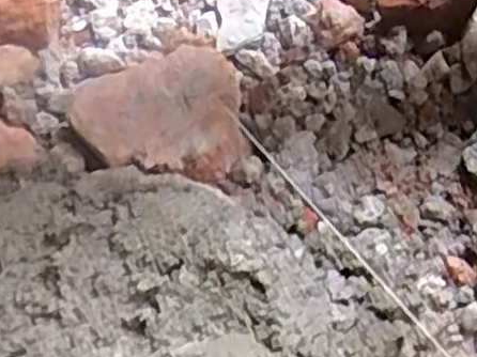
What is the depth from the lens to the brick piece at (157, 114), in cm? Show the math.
Edge pixels: (65, 114), (238, 114)
True size parallel to the image plane ≈ 9.7 cm
Size in the image = 238 - 65 = 173 px
Focal length ≈ 750 px
Distance = focal length · true size / size in the image = 750 · 9.7 / 173 = 42.1 cm
